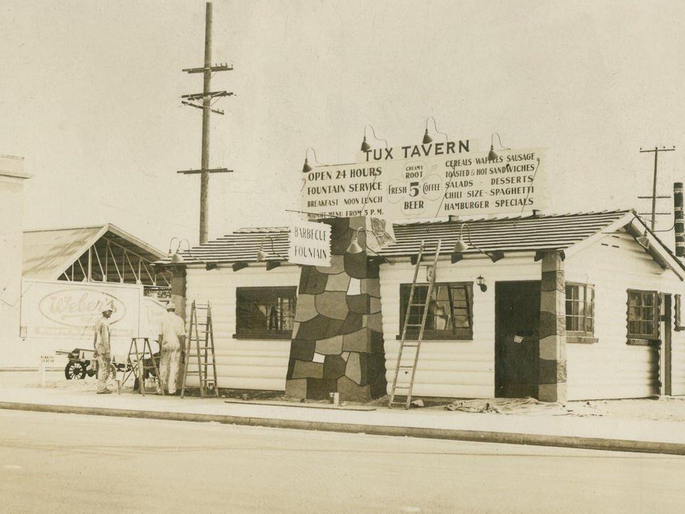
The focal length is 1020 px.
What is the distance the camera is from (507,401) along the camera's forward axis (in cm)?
1863

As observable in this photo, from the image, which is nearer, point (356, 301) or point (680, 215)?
point (356, 301)

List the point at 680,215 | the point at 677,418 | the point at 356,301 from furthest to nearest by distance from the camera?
the point at 680,215 → the point at 356,301 → the point at 677,418

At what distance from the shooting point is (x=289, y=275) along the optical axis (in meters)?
21.7

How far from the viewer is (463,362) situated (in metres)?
19.4

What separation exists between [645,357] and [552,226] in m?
4.72

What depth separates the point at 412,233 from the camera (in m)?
21.6

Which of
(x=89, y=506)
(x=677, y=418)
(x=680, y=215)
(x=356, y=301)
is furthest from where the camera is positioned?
(x=680, y=215)

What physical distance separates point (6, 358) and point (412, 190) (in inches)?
814

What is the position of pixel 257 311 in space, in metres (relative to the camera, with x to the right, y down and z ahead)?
(-1.85, 1.18, 22.30)

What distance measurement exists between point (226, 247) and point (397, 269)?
4791 millimetres

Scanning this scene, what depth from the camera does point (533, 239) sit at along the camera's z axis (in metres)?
19.3

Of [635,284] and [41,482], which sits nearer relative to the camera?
[41,482]

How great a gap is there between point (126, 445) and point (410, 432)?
4506 mm

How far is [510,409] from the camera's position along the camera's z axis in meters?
18.0

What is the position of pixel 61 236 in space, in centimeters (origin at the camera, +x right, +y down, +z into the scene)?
(-1255, -93, 4606)

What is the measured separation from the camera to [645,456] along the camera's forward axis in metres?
12.5

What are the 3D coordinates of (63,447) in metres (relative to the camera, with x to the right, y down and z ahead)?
(-3.29, 2.25, 12.18)

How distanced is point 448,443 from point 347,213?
8.20m

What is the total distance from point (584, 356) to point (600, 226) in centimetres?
260

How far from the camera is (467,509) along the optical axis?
26.5 ft

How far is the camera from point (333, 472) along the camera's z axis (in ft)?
33.6

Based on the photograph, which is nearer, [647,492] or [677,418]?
[647,492]
